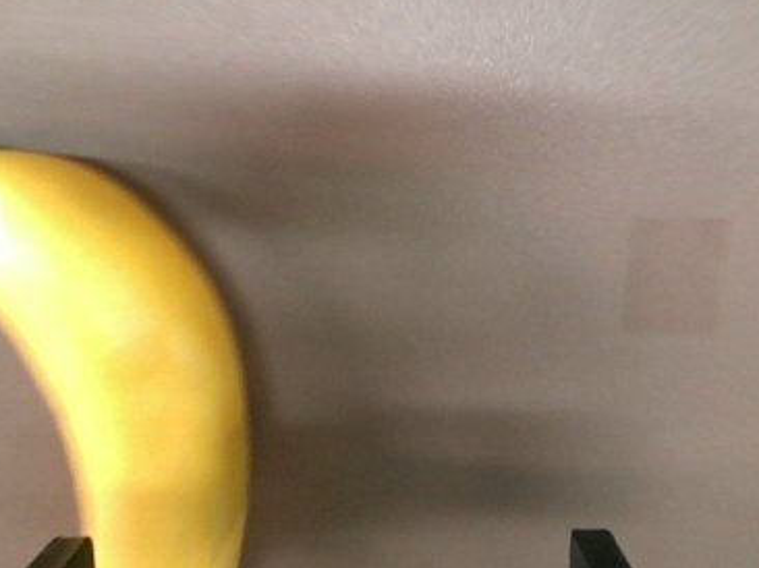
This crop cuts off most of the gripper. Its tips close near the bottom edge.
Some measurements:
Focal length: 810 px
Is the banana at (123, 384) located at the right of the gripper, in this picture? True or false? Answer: False.
